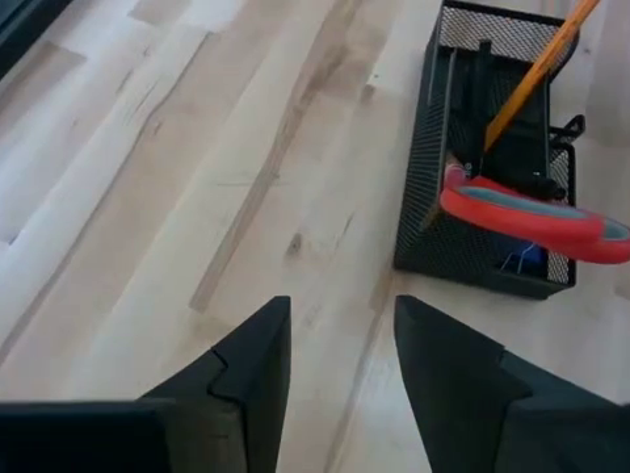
Q1. Camera-to-pixel [474, 401] range? Tell me briefly.
A1. Maybe 6.6 cm.

Q2. How far is the organizer at pixel [488, 145] from me, looking through this camera? Answer in a sentence.
A2. The camera is 26.7 cm from the organizer at pixel [488, 145].

Q3. From the camera, how far is pixel [334, 33]? Tell me briefly.
A3. Estimated at 37.7 cm.

Q4. Compare the depth of pixel [127, 220] and pixel [353, 450]. Which is farther? Answer in a sentence.
A4. Pixel [127, 220] is the farther one.

Q5. How far are the organizer at pixel [488, 145] and pixel [474, 401] from each other? Tell me briefly.
A5. Around 23.2 cm, point to point.

Q6. how far is pixel [519, 262] from pixel [353, 450] in real life
Tell me briefly.
A6. Straight line: 15.7 cm.

Q7. Checking: how far is pixel [29, 224] from pixel [127, 220]? Tell me briefly.
A7. roughly 6.9 cm

Q8. From the camera, how far is pixel [29, 224]? Tell me briefly.
A8. Depth: 29.5 cm.

